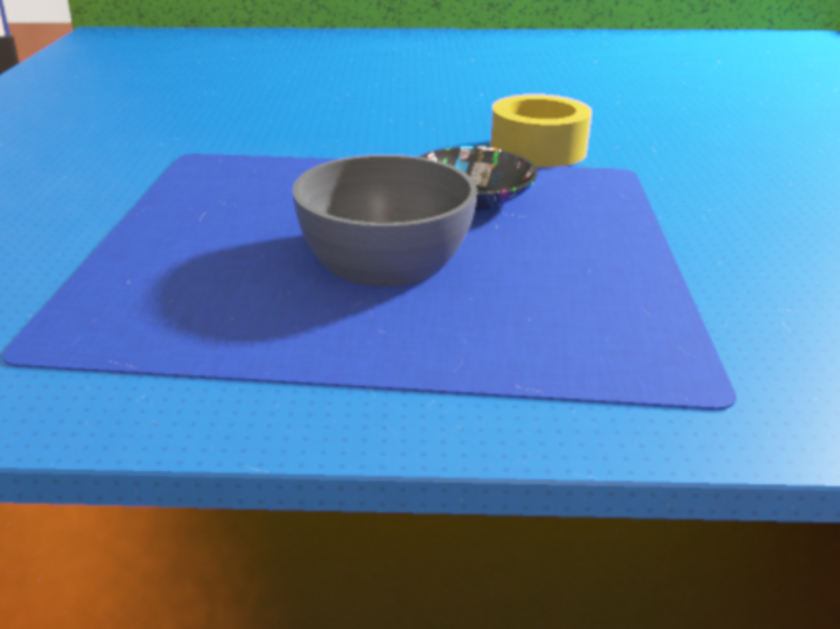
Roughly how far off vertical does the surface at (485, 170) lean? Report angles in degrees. Approx. 50 deg.
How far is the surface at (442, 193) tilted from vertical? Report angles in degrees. Approx. 13 deg.
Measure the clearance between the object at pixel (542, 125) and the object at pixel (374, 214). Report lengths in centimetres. Approx. 18.5 centimetres.
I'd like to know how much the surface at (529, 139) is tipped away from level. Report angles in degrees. Approx. 90 deg.
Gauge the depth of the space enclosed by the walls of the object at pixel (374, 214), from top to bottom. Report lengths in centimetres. Approx. 5.7 centimetres.
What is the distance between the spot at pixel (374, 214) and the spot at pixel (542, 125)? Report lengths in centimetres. Approx. 23.3 centimetres.
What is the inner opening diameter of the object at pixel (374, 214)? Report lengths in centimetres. Approx. 14.0 centimetres.
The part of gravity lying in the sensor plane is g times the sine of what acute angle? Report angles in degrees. Approx. 59 deg.
